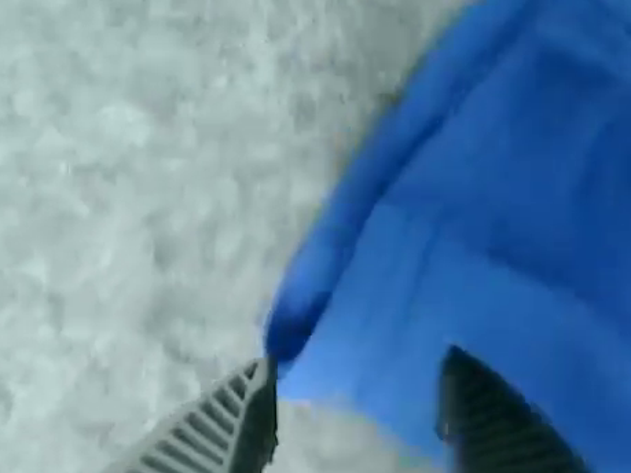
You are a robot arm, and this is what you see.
Input: So how far away from us is pixel (x=190, y=186) in this picture?
a: 16.4 cm
b: 35.8 cm
c: 78.1 cm
d: 7.5 cm
Output: a
Input: Tell me the distance from the viewpoint to pixel (x=204, y=15).
a: 11.0 cm
b: 15.5 cm
c: 7.9 cm
d: 5.6 cm
Output: b
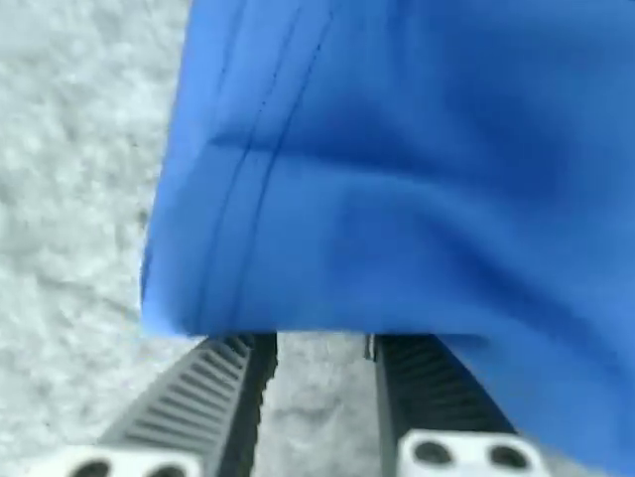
Input: So how far away from us is pixel (x=220, y=91) in this picture?
a: 25.0 cm
b: 11.5 cm
Output: b
Input: Tell me the distance from the viewpoint to pixel (x=198, y=307).
a: 12.4 cm
b: 26.2 cm
Output: a
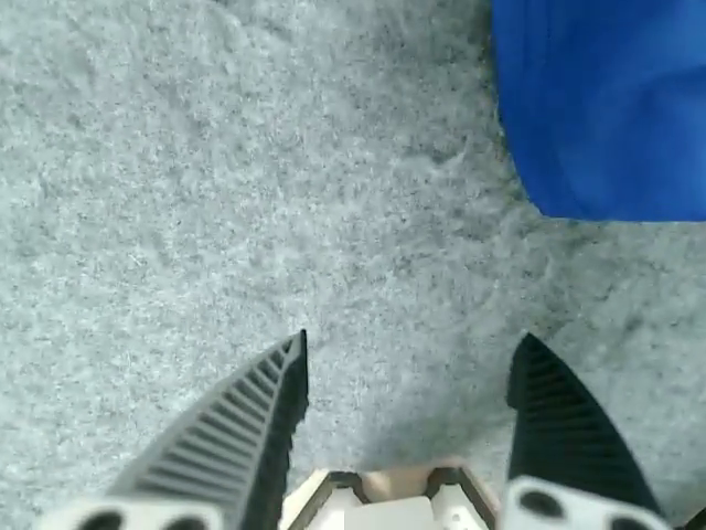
Input: So how far away from us is pixel (x=115, y=83) in this picture?
a: 16.9 cm
b: 33.6 cm
c: 12.0 cm
d: 23.8 cm
Output: a
Input: Tell me the distance from the viewpoint to pixel (x=567, y=494).
a: 3.8 cm
b: 7.4 cm
c: 1.9 cm
Output: b
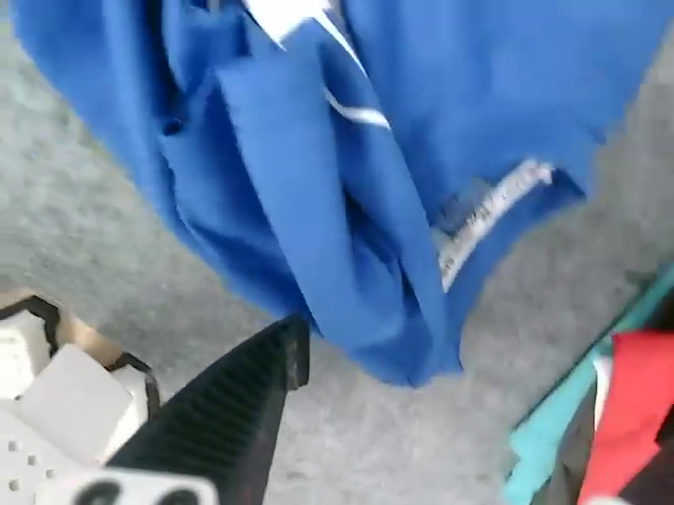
Input: So how far away from us is pixel (x=567, y=208) in this picture?
a: 212.4 cm
b: 98.5 cm
c: 45.6 cm
d: 21.2 cm
Output: d
Input: Tell me the distance from the viewpoint to pixel (x=19, y=113).
a: 35.9 cm
b: 19.7 cm
Output: b
